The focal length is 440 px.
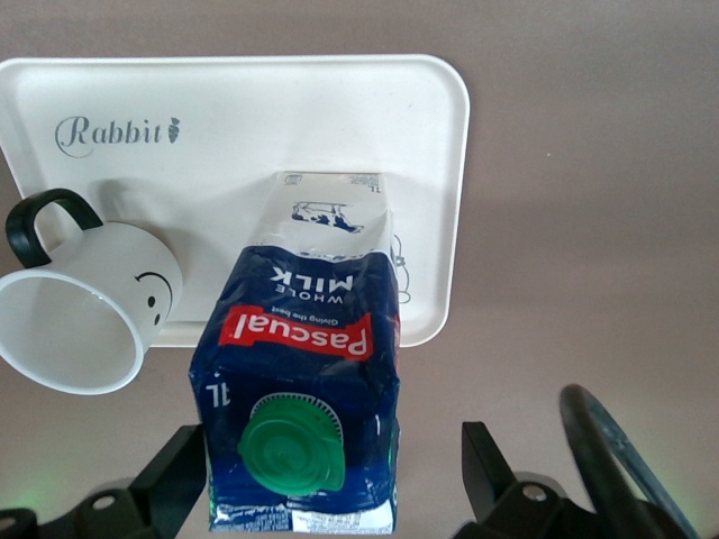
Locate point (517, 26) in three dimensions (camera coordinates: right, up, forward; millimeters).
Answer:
(93, 146, 257)

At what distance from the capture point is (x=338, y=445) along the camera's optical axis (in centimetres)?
13.6

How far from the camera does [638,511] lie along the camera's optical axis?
0.302 feet

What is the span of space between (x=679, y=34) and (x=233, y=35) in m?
0.268

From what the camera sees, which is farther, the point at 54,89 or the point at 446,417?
the point at 446,417

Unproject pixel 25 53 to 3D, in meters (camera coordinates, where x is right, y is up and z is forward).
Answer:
(-0.209, 0.135, 0.268)

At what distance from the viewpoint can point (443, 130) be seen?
284mm

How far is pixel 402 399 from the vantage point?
1.347 ft

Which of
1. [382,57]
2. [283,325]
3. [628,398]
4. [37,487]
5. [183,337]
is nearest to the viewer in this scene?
[283,325]

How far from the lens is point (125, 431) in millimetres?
438

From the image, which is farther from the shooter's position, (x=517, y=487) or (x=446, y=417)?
(x=446, y=417)

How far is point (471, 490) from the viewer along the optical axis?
136 millimetres

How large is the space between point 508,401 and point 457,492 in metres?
0.146

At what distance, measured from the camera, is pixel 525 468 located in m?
0.461

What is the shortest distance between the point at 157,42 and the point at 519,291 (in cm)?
30.9

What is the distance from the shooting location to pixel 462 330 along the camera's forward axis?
369mm

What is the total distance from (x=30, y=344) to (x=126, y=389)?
0.140 metres
